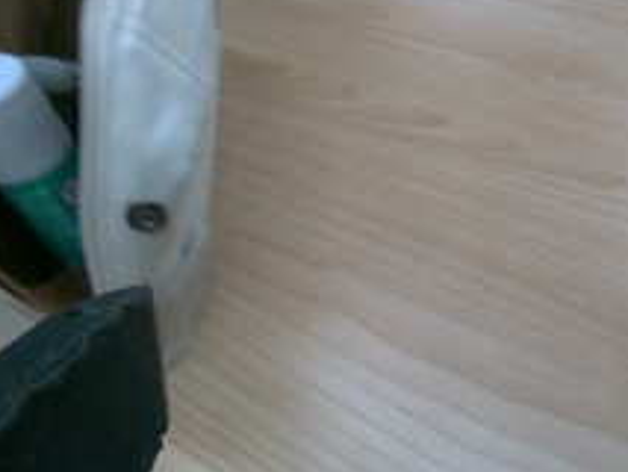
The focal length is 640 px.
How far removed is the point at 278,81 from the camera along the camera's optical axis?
0.328m

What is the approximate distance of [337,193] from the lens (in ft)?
0.898

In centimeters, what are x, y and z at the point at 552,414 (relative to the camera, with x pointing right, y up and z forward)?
(7.7, -5.8, 19.6)

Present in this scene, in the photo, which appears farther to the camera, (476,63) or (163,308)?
(476,63)

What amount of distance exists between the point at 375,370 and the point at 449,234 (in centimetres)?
6.5

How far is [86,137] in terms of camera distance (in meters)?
0.166

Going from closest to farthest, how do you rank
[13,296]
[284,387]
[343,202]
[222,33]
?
[13,296], [284,387], [343,202], [222,33]

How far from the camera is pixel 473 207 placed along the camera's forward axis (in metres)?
0.257

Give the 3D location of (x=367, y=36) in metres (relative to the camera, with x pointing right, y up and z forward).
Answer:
(0.029, 0.105, 0.342)

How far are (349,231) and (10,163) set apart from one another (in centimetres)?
11.9

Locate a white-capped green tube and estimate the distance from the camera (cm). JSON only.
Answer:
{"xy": [7, 140], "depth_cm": 18.5}

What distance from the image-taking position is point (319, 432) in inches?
8.19

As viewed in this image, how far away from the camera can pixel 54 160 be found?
0.196 metres

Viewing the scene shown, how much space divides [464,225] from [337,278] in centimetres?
5.5

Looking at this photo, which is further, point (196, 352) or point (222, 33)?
point (222, 33)

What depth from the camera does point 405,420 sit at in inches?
8.06

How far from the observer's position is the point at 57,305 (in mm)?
195
